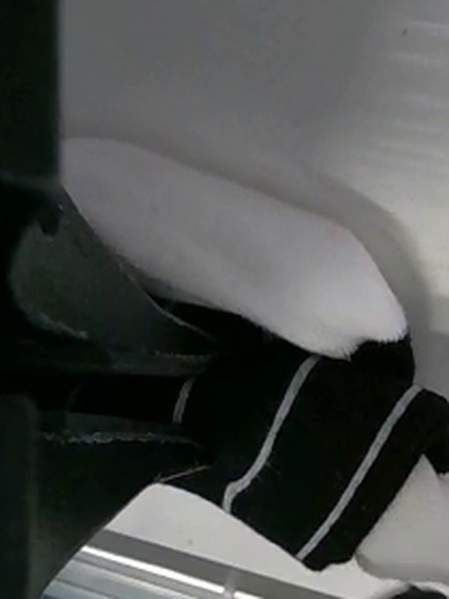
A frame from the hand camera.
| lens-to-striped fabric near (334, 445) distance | 13.1 cm |
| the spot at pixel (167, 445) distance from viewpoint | 11.2 cm |
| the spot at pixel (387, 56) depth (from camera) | 10.8 cm |
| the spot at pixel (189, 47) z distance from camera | 12.0 cm |
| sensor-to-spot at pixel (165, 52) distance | 12.2 cm |
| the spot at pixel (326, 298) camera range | 12.9 cm |
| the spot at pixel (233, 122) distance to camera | 12.6 cm |
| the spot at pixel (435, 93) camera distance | 10.9 cm |
